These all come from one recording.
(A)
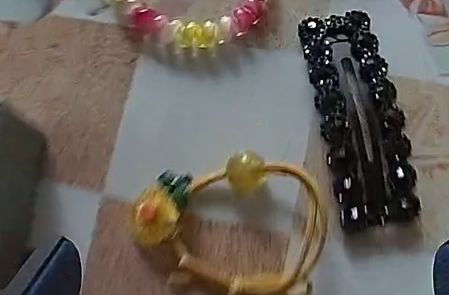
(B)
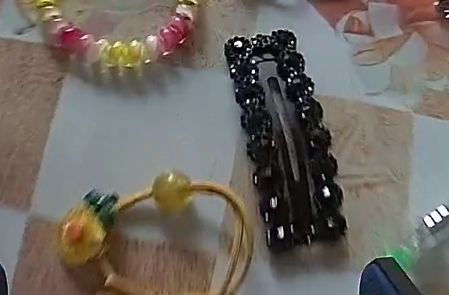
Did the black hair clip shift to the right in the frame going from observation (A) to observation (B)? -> no
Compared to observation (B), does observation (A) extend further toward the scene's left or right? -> left
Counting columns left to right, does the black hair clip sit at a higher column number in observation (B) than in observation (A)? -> no
